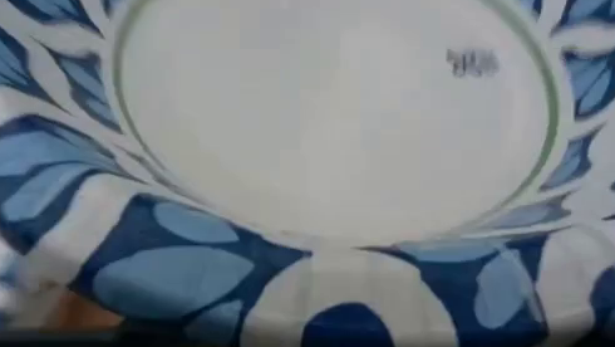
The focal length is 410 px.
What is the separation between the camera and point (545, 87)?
0.13m

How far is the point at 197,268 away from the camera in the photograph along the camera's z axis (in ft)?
0.20

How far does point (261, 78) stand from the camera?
132mm

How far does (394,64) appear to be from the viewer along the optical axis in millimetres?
138

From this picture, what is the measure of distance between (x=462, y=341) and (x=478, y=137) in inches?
3.26

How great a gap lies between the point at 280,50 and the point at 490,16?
0.08 metres

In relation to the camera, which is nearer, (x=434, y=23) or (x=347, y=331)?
(x=347, y=331)

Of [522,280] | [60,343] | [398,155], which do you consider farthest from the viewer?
[398,155]

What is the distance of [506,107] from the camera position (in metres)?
0.13

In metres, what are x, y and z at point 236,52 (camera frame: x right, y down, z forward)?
(-0.023, -0.040, 0.136)

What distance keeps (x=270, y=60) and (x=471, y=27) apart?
73mm

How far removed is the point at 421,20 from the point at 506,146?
0.06m

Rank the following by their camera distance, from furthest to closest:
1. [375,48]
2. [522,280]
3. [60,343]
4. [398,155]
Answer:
1. [375,48]
2. [398,155]
3. [522,280]
4. [60,343]

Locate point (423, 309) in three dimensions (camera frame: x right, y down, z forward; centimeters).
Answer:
(1.6, 1.9, 5.5)

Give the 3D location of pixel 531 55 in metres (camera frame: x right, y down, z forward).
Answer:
(0.077, -0.041, 0.137)

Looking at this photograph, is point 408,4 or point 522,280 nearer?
point 522,280

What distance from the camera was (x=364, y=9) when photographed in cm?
14.7

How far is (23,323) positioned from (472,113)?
0.19 meters

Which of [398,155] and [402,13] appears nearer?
[398,155]

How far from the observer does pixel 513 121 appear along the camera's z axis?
0.405 ft

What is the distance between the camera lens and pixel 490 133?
12.2 cm

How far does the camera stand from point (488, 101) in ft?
0.42
